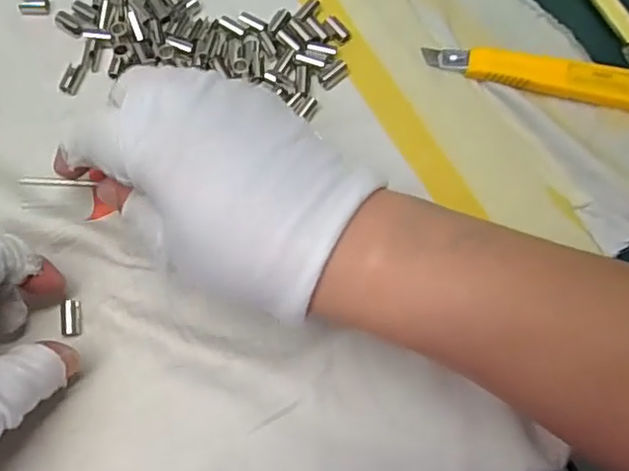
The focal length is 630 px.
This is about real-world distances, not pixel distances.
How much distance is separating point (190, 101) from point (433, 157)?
0.128 metres

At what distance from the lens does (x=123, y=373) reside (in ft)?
0.868

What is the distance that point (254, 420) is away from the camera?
261 millimetres

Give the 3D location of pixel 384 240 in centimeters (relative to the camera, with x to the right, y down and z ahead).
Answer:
(2.3, 0.1, 21.8)

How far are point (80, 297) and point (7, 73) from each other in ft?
0.409

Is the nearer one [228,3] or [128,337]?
[128,337]

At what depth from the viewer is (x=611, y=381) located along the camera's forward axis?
228mm

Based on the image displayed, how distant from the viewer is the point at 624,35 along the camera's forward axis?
0.325 metres

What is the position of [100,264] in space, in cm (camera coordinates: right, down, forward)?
(-9.8, 1.3, 27.8)

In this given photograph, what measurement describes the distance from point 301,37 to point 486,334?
0.173m

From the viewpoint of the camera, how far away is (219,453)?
25.7 cm

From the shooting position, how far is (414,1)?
32.7 cm

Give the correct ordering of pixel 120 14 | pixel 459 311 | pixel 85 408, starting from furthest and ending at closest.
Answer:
pixel 120 14 → pixel 85 408 → pixel 459 311

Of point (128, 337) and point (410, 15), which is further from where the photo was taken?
point (410, 15)

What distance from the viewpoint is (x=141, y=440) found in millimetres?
258

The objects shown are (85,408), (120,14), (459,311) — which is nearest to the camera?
(459,311)

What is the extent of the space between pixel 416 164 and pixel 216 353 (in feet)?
0.417

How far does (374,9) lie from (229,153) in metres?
0.153

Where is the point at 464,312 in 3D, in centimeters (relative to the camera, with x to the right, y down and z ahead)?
(4.8, 2.5, 21.6)

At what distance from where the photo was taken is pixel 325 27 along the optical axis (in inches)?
12.37

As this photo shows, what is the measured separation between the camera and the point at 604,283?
0.240 m

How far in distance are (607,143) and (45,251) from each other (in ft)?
0.862

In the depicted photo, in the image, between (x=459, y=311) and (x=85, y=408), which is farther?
(x=85, y=408)
